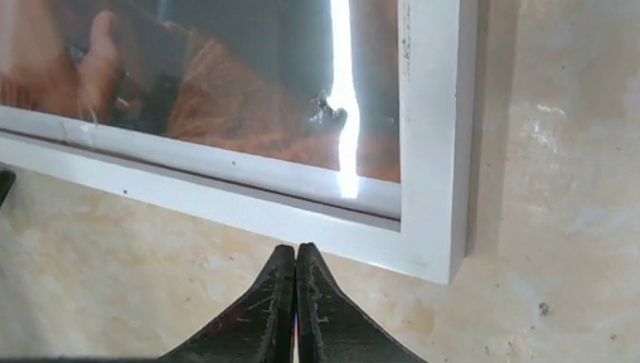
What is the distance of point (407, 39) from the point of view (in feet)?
0.591

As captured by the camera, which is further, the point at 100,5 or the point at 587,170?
the point at 100,5

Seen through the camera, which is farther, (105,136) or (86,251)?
(86,251)

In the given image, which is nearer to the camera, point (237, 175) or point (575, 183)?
point (575, 183)

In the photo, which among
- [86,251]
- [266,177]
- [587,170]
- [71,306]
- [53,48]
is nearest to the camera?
[587,170]

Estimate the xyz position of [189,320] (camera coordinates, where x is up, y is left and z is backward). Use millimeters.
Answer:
(-93, 87, -361)

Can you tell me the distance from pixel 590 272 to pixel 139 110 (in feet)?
0.745

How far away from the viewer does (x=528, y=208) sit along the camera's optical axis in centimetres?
20.1

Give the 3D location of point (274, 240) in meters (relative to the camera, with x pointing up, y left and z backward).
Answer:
(-0.030, 0.024, -0.281)

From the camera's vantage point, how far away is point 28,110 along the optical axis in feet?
1.118

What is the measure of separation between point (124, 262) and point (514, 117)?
285 millimetres

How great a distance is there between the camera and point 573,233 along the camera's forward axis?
19.6 centimetres

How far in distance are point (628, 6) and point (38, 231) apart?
16.48 inches

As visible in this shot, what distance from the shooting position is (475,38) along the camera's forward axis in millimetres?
183

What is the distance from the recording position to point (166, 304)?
36.7 cm

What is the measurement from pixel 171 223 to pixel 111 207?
0.181 ft

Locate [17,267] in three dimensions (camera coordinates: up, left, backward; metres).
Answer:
(-0.077, 0.270, -0.478)

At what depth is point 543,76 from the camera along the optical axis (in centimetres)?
17.8

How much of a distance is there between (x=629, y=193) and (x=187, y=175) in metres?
0.200

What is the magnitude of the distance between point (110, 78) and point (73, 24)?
35 millimetres

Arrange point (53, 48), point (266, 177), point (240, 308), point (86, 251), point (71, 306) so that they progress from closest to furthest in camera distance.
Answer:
1. point (240, 308)
2. point (266, 177)
3. point (53, 48)
4. point (86, 251)
5. point (71, 306)

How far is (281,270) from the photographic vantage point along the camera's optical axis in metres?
0.119

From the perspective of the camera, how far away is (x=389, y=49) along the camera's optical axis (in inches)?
7.85
